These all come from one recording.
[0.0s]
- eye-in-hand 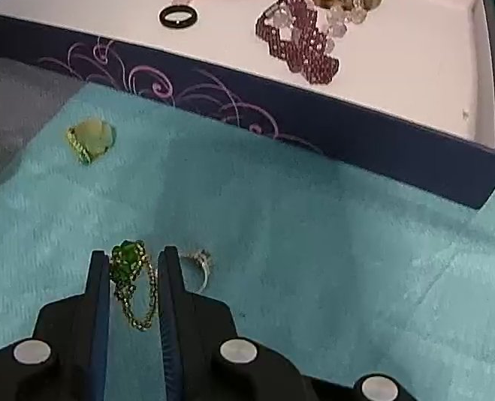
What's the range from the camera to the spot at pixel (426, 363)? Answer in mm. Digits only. 140
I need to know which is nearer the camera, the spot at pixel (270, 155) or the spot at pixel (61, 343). spot at pixel (61, 343)
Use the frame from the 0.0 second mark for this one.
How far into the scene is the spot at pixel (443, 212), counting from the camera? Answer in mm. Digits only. 176
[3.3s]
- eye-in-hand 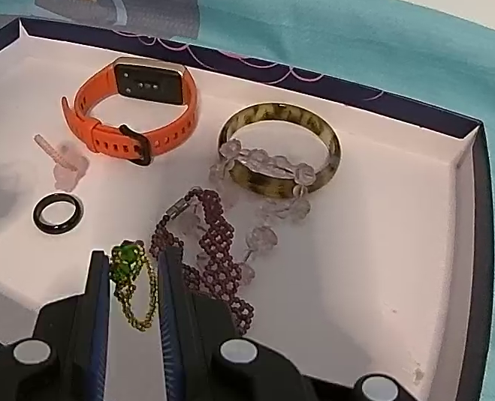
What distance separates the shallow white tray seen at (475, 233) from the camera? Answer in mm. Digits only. 184
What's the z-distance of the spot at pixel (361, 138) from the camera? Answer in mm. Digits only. 241
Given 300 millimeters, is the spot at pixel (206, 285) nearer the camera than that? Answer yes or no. Yes.
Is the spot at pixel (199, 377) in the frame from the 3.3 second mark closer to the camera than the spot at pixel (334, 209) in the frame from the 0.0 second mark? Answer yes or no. Yes.
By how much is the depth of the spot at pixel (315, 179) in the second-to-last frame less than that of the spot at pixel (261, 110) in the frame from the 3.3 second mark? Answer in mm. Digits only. 59
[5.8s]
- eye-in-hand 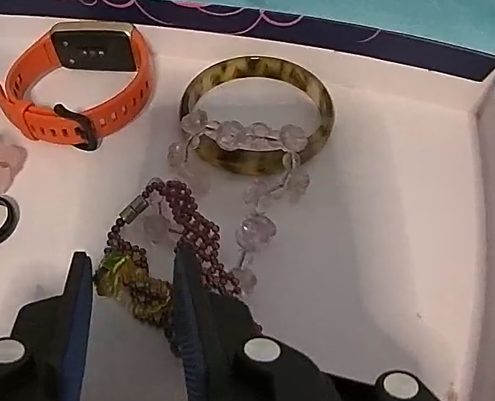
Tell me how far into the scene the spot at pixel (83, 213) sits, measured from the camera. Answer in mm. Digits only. 156
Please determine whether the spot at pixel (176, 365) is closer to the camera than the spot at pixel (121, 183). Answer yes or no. Yes.
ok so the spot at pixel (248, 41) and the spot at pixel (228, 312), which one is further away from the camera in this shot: spot at pixel (248, 41)
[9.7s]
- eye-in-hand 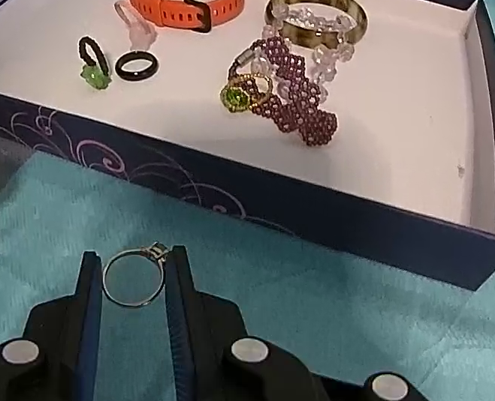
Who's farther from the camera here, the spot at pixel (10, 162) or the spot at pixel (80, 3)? spot at pixel (80, 3)
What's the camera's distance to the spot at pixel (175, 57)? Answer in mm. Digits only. 236
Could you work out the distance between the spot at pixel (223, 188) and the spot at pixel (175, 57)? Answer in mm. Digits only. 108
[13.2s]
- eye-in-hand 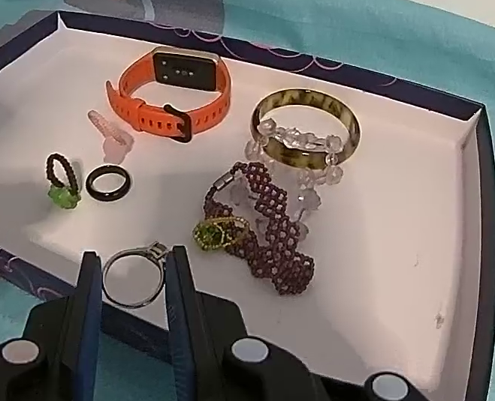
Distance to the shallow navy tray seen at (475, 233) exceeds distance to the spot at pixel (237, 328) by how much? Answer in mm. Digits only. 105
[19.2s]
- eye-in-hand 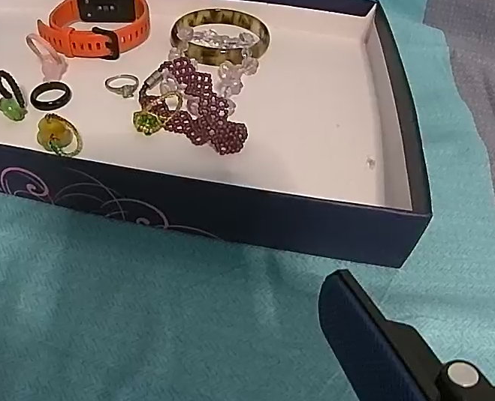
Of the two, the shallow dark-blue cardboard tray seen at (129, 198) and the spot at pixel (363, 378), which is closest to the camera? spot at pixel (363, 378)
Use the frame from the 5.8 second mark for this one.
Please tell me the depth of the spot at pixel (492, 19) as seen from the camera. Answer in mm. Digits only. 220
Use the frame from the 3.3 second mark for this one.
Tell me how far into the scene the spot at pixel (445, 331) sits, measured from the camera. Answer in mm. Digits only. 172
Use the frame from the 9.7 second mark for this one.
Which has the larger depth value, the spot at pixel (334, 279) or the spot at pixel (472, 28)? spot at pixel (472, 28)
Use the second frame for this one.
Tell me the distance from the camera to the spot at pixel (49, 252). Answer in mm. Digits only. 183
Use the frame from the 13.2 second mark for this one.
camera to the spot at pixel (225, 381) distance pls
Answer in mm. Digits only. 80
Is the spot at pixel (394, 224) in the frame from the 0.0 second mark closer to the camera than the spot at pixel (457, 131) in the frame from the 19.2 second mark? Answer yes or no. Yes.
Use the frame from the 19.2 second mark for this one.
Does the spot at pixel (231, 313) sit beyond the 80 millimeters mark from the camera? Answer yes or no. Yes.
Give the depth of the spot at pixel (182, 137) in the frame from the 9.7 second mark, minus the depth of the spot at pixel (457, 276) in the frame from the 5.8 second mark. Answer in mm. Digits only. 55
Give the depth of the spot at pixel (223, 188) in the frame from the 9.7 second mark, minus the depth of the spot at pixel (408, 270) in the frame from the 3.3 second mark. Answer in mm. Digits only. -31
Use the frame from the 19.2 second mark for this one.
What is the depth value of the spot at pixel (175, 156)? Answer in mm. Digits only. 205
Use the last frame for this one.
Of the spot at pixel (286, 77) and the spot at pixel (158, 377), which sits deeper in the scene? spot at pixel (286, 77)
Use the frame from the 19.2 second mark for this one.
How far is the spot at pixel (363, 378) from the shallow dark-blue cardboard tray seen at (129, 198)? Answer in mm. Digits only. 108
